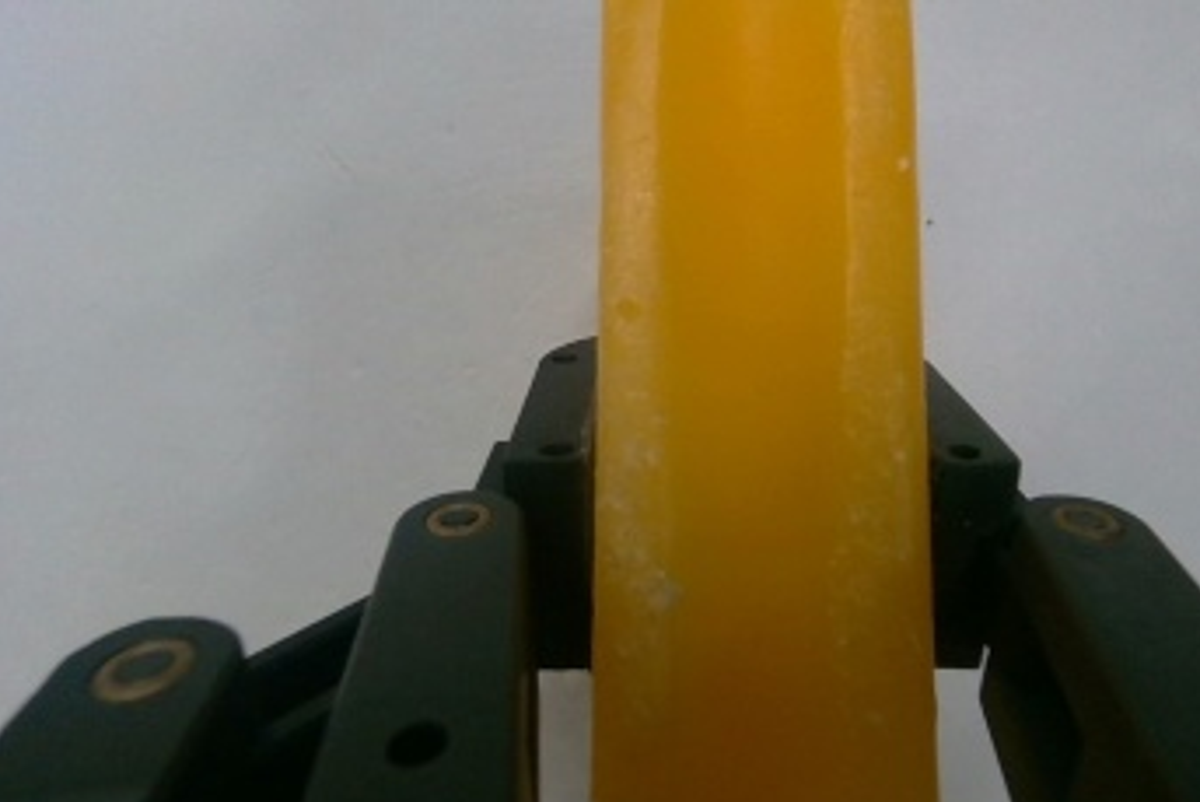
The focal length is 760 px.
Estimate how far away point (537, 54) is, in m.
0.14
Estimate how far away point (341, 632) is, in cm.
7.4
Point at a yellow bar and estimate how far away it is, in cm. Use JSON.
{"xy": [764, 723], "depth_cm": 6.8}
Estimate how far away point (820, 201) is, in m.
0.07
